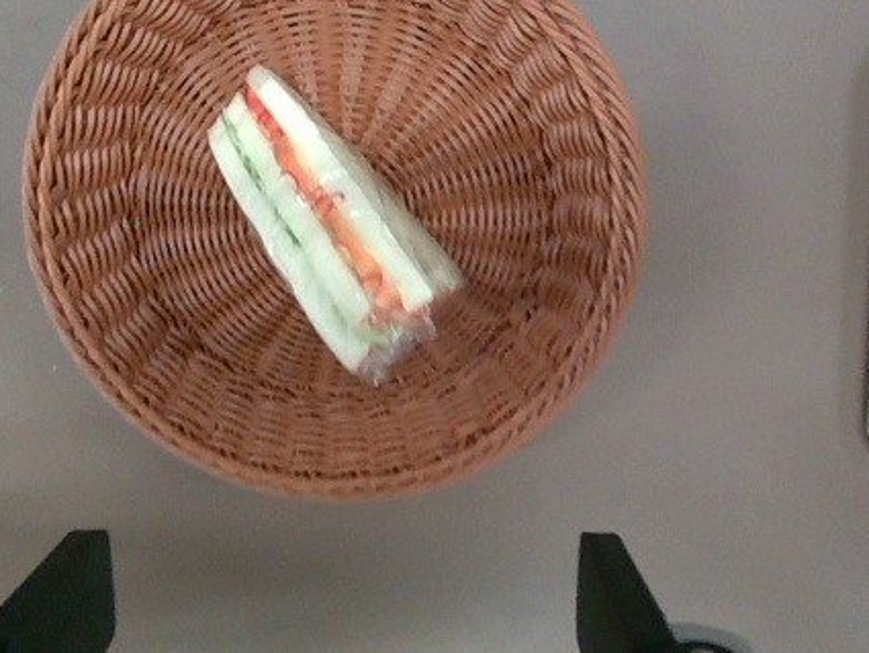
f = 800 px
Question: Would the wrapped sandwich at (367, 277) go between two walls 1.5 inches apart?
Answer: no

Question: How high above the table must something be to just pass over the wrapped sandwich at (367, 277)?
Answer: Its top is 5 inches up.

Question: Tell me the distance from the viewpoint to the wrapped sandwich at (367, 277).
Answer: I'd estimate 12 inches.

